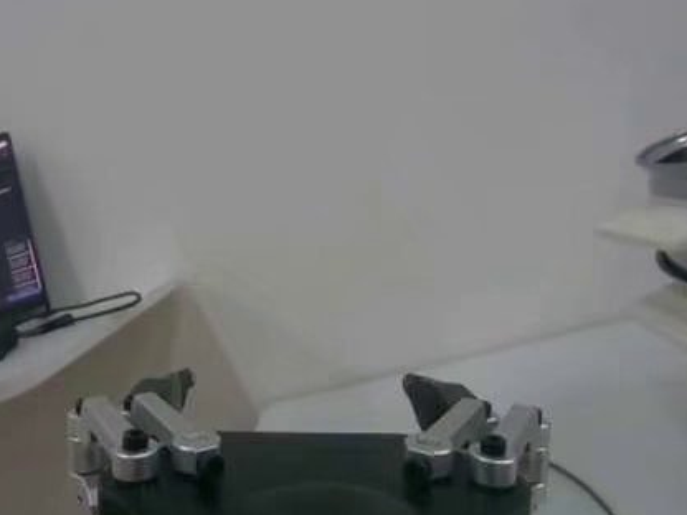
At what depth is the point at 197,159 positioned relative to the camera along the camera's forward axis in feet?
2.245

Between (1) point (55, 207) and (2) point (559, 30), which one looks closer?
(2) point (559, 30)

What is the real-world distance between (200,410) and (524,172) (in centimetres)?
52.3

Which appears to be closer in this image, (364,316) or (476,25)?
(476,25)

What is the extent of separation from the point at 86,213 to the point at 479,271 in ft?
1.712

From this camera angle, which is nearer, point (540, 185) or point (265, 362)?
point (540, 185)

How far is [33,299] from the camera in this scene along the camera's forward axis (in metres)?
0.687

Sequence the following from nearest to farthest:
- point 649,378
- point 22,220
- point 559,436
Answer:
1. point 559,436
2. point 649,378
3. point 22,220

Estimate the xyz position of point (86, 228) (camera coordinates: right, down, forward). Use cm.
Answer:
(-35.5, -4.0, 71.2)

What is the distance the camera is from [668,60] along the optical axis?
629mm

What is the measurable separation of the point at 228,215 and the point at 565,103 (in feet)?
1.378

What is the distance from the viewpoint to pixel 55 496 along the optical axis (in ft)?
2.623

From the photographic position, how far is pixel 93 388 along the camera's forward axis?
756 millimetres

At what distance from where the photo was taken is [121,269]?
0.719 meters

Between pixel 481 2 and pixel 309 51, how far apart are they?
0.201m

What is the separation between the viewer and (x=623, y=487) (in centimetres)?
41.9

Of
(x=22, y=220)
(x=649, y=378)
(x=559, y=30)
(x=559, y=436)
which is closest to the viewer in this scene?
(x=559, y=436)

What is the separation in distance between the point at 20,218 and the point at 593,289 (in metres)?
0.735

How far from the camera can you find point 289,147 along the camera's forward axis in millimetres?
674

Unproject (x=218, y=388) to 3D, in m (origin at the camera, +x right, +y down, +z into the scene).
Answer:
(-0.174, 0.181, 0.740)

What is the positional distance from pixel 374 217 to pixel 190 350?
0.309m

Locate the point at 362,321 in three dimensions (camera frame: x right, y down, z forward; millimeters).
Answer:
(22, 81, 707)

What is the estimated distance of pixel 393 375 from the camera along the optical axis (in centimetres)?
70.5
